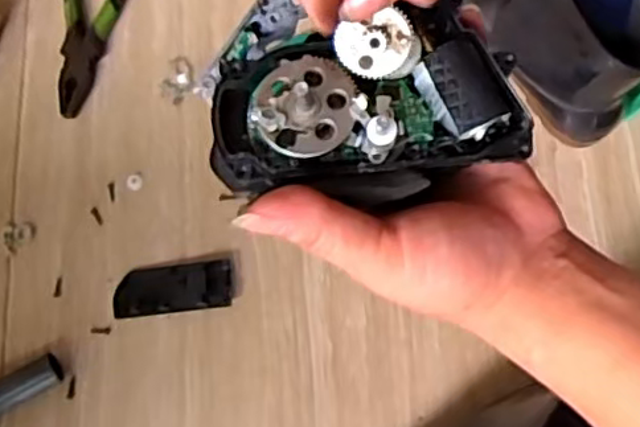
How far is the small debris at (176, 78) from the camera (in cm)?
71.8
